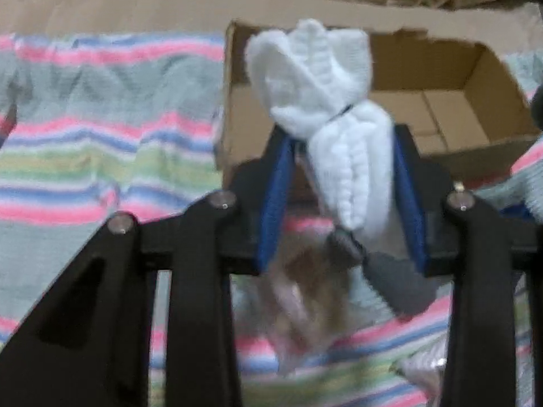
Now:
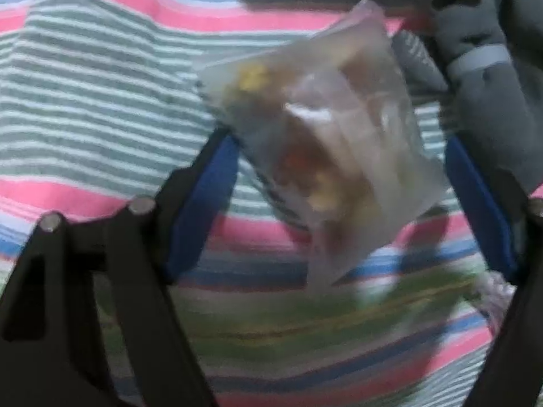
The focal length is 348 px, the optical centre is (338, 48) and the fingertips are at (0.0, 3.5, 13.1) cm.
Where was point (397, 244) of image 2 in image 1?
[341, 348]
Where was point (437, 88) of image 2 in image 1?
[358, 259]
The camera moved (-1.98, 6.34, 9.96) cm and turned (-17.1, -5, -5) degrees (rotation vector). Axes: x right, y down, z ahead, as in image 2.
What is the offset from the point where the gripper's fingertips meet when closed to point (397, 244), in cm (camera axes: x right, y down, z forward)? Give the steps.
Same point in image 1: (341, 348)
Lens distortion: too large to triangulate
Depth: about 12.2 cm
Right of the camera: about 2.4 cm
Down from the camera: about 7.8 cm
From the fingertips = (right, down, depth) - fingertips = (2.4, 7.8, 12.2) - (0.0, 3.5, 13.1) = (2.4, 4.3, -0.9) cm
Would the fingertips close on that exact spot? no
